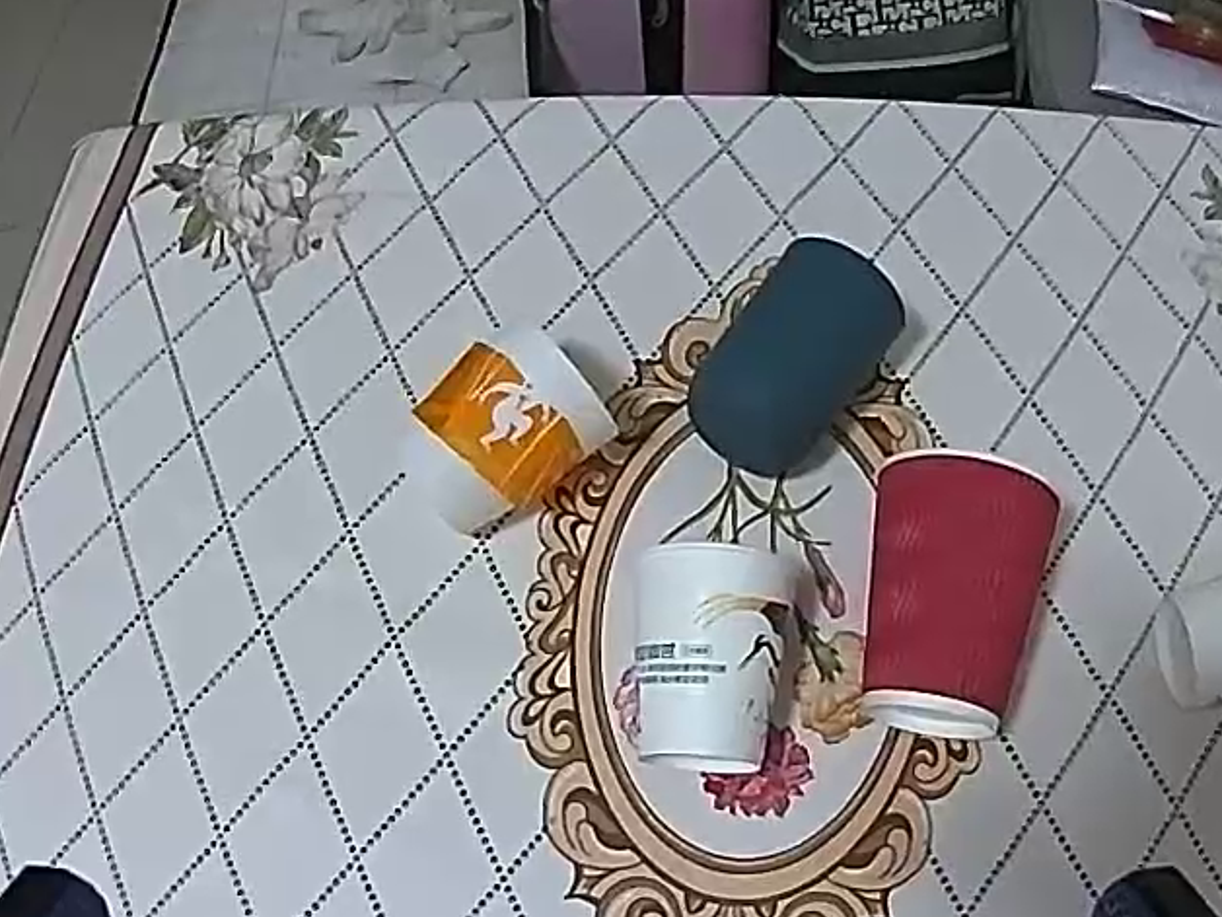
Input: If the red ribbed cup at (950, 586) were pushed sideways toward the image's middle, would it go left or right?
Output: Left.
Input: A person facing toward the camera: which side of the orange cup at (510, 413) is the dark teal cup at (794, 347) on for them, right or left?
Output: Left.
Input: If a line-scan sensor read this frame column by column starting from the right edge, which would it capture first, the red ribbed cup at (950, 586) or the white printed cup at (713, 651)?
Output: The red ribbed cup.
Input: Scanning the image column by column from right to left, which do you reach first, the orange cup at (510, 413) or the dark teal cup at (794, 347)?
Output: The dark teal cup.
